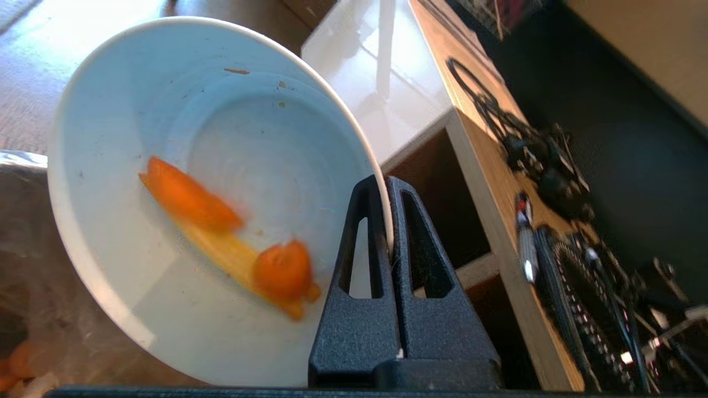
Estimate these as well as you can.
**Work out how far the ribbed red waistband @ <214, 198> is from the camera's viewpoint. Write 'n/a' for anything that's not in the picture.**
n/a

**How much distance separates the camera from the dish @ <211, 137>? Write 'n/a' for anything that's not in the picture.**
0.155 metres.

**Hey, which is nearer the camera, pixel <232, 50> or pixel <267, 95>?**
Pixel <232, 50>.

